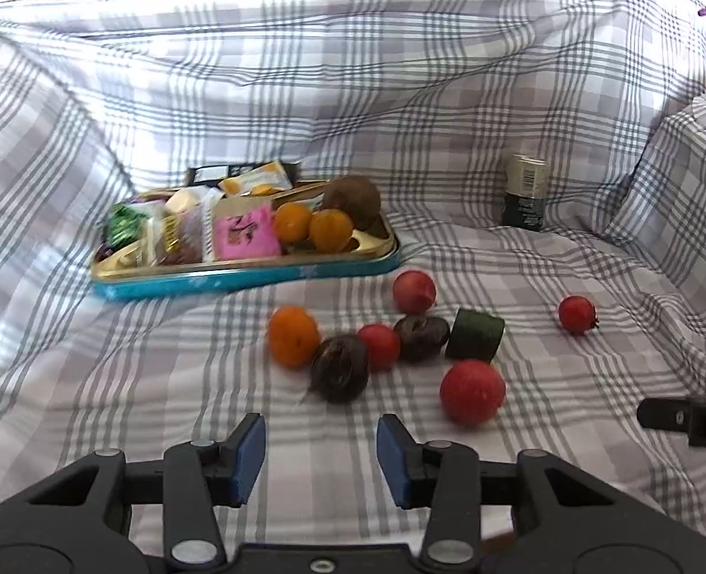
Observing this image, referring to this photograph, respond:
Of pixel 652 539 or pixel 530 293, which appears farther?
pixel 530 293

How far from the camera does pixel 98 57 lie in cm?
40.1

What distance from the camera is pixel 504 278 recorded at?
1.381ft

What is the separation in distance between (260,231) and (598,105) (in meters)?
0.454

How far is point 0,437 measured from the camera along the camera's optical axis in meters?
0.188

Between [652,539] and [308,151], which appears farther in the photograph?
[308,151]

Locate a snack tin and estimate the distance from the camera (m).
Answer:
[250,281], 0.378 m

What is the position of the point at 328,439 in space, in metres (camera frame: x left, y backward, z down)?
(0.015, -0.253, 0.093)

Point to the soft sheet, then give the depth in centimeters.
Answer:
(29, 234), 33.6 centimeters

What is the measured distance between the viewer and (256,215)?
0.412 m

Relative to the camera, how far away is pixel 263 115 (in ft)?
1.566

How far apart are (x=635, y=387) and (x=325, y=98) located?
0.426 meters

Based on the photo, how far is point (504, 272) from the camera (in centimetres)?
43.0

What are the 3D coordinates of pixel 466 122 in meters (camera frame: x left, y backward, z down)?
(-0.147, -0.514, -0.211)

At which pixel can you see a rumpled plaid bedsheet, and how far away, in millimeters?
(378, 88), 463 millimeters

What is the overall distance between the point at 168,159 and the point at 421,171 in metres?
0.328

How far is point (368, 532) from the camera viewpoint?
0.658ft

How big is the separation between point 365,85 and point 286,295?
266mm

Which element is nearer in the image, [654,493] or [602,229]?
[654,493]

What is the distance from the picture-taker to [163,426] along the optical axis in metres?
0.249
